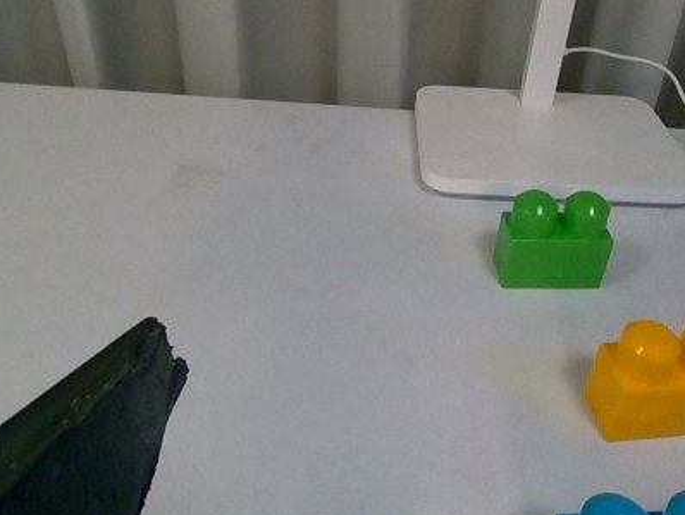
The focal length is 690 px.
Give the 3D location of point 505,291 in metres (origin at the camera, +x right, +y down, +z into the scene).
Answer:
(0.102, 0.021, 0.425)

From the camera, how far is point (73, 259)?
0.449 metres

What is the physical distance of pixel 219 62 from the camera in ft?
2.199

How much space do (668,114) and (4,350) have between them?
0.588 metres

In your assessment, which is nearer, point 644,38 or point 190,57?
point 644,38

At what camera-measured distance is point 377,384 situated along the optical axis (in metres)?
0.365

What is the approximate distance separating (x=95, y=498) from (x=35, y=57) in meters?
0.741

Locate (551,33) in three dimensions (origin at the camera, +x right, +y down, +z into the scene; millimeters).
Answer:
(173, -185, 550)

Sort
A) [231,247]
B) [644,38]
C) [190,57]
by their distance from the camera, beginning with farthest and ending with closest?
[190,57] > [644,38] > [231,247]

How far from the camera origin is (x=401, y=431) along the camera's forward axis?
0.340 meters

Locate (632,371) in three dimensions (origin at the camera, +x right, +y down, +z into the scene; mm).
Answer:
(135, 53, 314)

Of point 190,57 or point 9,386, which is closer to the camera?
point 9,386

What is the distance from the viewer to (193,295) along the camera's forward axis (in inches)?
16.62

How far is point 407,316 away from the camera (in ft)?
1.337

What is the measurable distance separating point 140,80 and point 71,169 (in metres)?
0.223

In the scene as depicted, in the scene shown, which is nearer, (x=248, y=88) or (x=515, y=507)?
(x=515, y=507)

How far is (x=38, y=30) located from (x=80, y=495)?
0.732 metres

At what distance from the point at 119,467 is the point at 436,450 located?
0.264m

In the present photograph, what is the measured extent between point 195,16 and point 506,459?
1.652 ft

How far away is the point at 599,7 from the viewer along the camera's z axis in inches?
24.03

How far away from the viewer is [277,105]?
2.080ft

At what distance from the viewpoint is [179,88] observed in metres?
0.727

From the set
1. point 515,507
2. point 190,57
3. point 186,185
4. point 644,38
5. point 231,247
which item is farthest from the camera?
point 190,57
